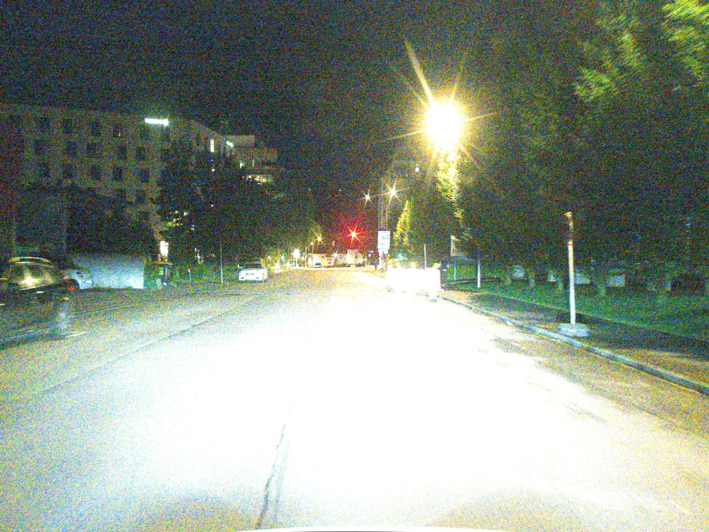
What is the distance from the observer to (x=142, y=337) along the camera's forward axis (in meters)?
13.8

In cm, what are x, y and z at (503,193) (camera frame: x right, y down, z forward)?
(500, -232, 2415)

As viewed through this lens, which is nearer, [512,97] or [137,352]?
[137,352]

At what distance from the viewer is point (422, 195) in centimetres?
5872

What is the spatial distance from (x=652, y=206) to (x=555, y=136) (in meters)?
4.49

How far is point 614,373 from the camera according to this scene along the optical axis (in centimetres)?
1022

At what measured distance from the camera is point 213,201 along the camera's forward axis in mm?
56444

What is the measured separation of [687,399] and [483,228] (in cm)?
2468

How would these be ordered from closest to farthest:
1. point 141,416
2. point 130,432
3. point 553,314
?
1. point 130,432
2. point 141,416
3. point 553,314

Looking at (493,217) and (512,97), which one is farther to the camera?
(493,217)

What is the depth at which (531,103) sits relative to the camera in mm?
20990

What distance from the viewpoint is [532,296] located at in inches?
1072

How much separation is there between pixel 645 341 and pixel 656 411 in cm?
599

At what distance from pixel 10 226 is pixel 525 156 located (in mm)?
23836

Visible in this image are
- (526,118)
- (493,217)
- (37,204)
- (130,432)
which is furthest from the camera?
(37,204)

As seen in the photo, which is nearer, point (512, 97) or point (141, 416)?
point (141, 416)

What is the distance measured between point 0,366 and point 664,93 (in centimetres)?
1368

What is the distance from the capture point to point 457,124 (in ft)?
113

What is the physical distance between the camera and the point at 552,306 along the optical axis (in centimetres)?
2316

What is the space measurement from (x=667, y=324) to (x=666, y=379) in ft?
21.4

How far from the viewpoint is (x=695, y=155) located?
14.6m

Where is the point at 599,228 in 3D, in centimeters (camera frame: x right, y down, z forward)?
(663, -97, 1945)

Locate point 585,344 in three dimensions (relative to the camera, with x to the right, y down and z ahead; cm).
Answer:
(440, 142, 1370)
